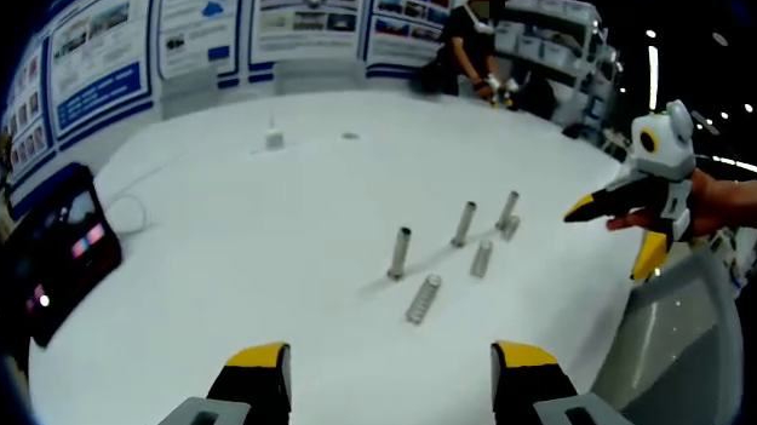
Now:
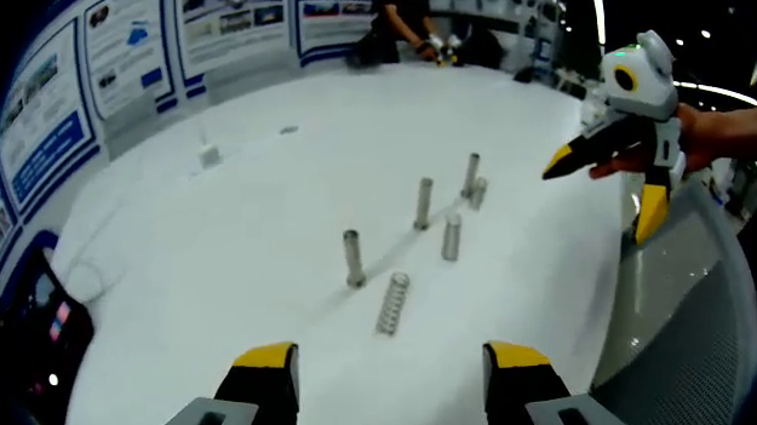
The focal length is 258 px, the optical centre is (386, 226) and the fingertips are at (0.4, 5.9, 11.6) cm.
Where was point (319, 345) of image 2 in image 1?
[350, 325]
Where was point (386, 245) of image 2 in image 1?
[426, 252]
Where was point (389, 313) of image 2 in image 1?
[419, 305]
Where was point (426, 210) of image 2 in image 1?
[465, 230]
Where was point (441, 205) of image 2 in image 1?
[478, 230]
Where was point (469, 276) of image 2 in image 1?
[491, 293]
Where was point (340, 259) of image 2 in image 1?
[387, 252]
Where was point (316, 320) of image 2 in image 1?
[354, 300]
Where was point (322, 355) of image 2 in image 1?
[352, 334]
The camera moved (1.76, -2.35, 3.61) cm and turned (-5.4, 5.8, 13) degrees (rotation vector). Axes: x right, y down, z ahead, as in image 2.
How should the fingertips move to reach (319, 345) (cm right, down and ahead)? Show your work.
Match in image 1: (350, 325)
Lens distortion: too large to triangulate
Estimated depth ≈ 17.6 cm
Right of the camera ≈ -5.1 cm
Down from the camera ≈ 9.1 cm
From the fingertips = (right, down, depth) - fingertips = (-5.1, 9.1, 17.6) - (0.4, 5.9, 11.6) = (-5.5, 3.2, 6.0) cm
Would the fingertips close on that exact spot? no
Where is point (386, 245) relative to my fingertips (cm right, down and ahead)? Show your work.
Match in image 1: (426, 252)
Lens distortion: small
With the camera's turn undone = (426, 252) rotated by (5.4, -5.8, -13) degrees = (402, 221)
Parallax in y = 221 - 245 = -24 px
Pixels from centre = 221 - 226 = -5 px
Depth = (focal length × move down - pixels from centre × move ahead) / parallax = (258 × (-2.35) - (-5) × 3.61) / (-24) = (-606.3 - (-18.05)) / (-24) = -588.25 / (-24) = 24.5 cm
Right of the camera = (x - centre x) × depth / focal length = (386 - 386) × 24.5 / 258 = 0.0 cm
Down from the camera = (y - centre y) × depth / focal length = (245 - 226) × 24.5 / 258 = 1.8 cm
From the fingertips = (right, down, depth) - fingertips = (0.0, 1.8, 24.5) - (0.4, 5.9, 11.6) = (-0.4, -4.1, 12.9) cm
Would the fingertips close on that exact spot? no
